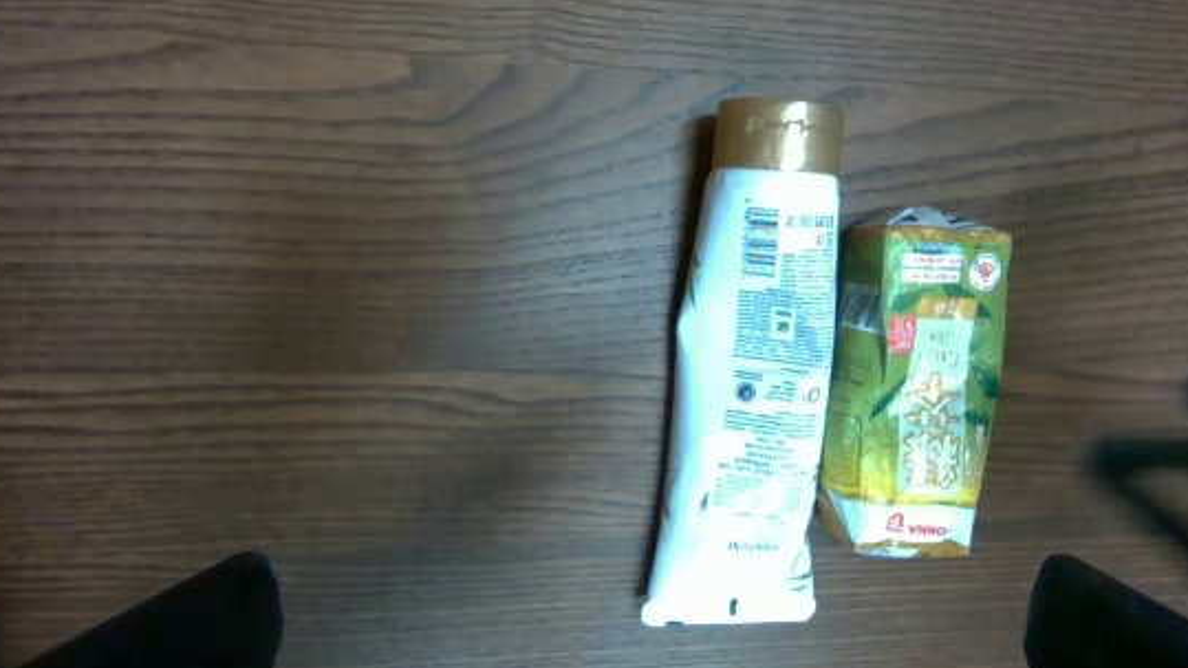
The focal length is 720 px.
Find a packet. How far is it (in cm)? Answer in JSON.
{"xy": [915, 386], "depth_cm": 25.9}
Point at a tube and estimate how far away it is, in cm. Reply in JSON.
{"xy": [730, 578], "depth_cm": 28.6}
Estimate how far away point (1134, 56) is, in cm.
32.0
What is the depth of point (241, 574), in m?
0.088
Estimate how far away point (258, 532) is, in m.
0.277
